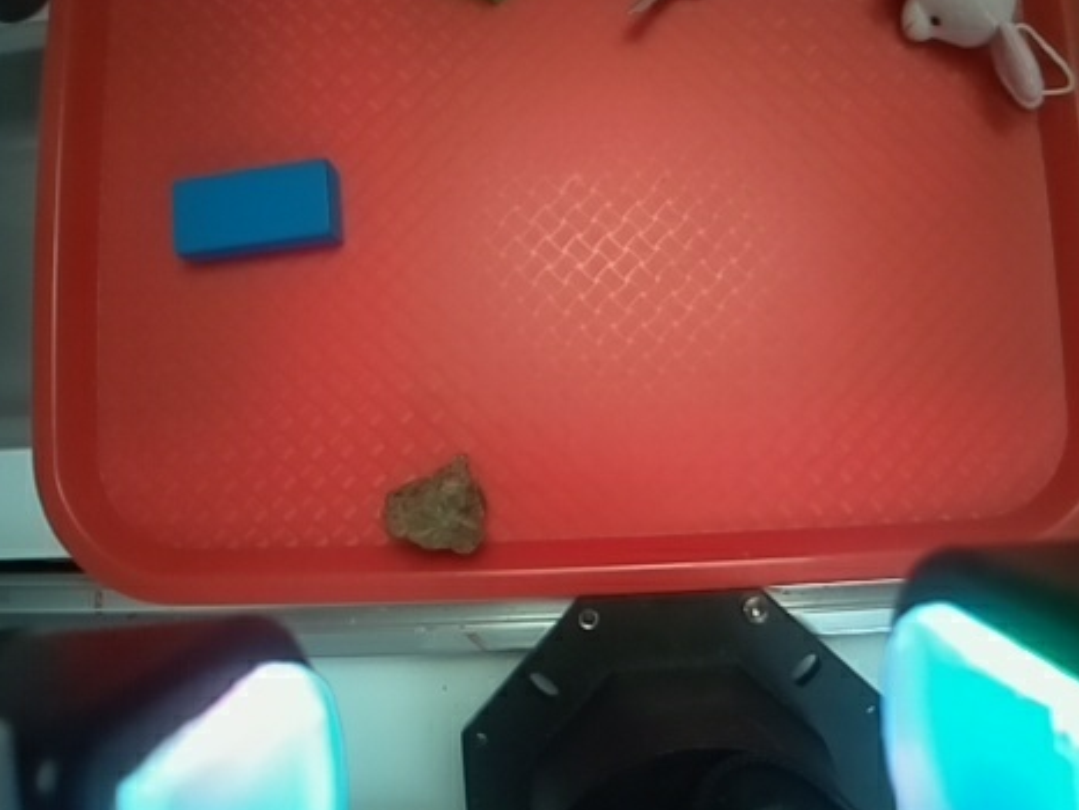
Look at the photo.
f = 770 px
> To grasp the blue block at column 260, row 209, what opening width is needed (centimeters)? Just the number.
3.3
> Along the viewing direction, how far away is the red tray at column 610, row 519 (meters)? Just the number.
0.288
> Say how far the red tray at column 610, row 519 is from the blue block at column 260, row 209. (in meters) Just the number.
0.179
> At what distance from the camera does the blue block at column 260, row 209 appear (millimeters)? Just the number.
289
